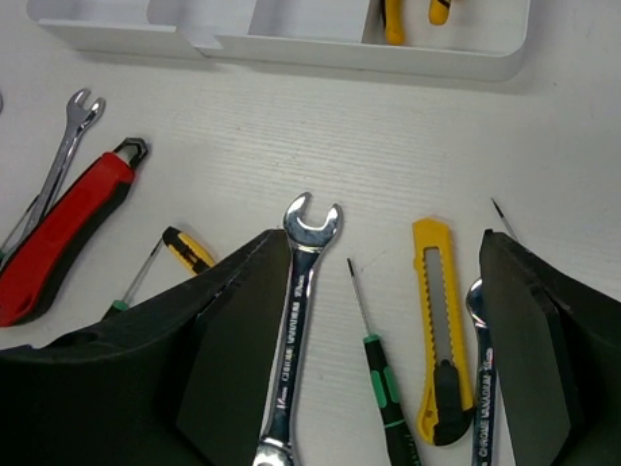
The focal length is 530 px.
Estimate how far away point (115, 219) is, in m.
0.376
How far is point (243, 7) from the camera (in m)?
0.397
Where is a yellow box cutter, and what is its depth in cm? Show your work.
Position in the image: (447, 412)
Edge pixels: (442, 223), (446, 444)
Size in pixels = √((446 - 442)² + (444 - 223)²) = 221 px
Physical size ≈ 12.4 cm
Distance from the camera = focal length · physical size / size in pixels = 530 · 12.4 / 221 = 29.7 cm
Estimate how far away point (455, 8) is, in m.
0.365
